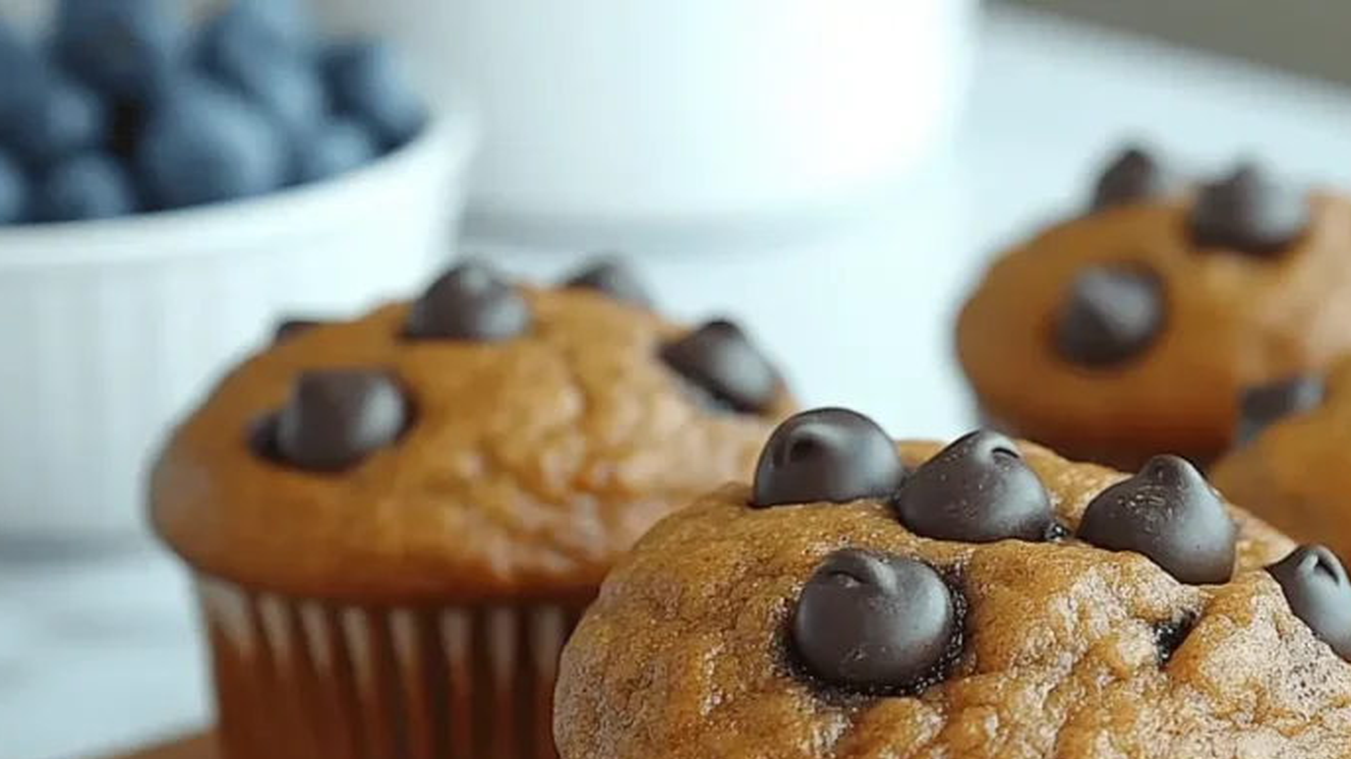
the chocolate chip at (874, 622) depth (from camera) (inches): 14.7
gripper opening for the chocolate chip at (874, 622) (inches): 0.5
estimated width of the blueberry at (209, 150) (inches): 0.7
